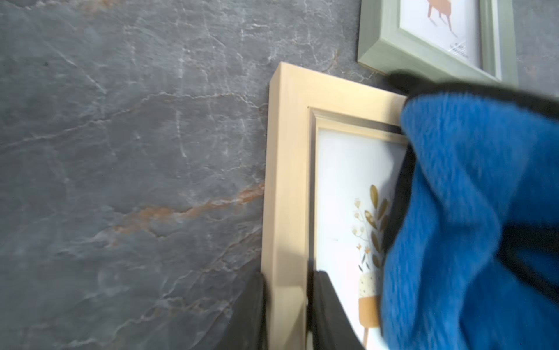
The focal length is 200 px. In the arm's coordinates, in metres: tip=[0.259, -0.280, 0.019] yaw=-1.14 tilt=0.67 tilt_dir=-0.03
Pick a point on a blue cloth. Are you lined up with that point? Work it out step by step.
Blue cloth: at (471, 212)
Spot straight below the gripper: (280, 283)
Gap right in the image ≈ 0.074 m
Gap up in the image ≈ 0.032 m
Image right, in the arm's axes = (cos(yaw), sin(yaw)) = (cos(-1.14), sin(-1.14)) = (0.418, -0.909)
Image up, in the arm's axes = (-sin(yaw), cos(yaw)) = (0.909, 0.418)
Move = gap right * image right + gap up * image up = 0.074 * (0.418, -0.909) + 0.032 * (0.909, 0.418) = (0.060, -0.054) m
Goal = tip + move = (0.259, -0.280) + (0.060, -0.054) = (0.319, -0.334) m
Distance to move = sqrt(0.060^2 + (-0.054)^2) = 0.081 m
Lined up (within 0.02 m)? 0.081 >= 0.02, so no
